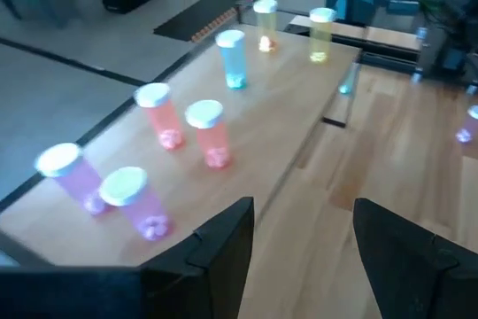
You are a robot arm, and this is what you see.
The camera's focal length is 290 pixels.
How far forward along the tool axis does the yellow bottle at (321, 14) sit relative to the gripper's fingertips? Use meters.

I'd say 0.275 meters.

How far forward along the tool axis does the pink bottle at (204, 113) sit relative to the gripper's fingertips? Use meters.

I'd say 0.124 meters.

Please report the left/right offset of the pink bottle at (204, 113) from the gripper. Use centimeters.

Around 7.2 centimeters left.

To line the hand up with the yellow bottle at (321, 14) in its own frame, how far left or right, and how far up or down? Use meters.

Move the gripper 0.034 meters right and 0.103 meters up.

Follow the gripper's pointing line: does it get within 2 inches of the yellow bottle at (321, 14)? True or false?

false

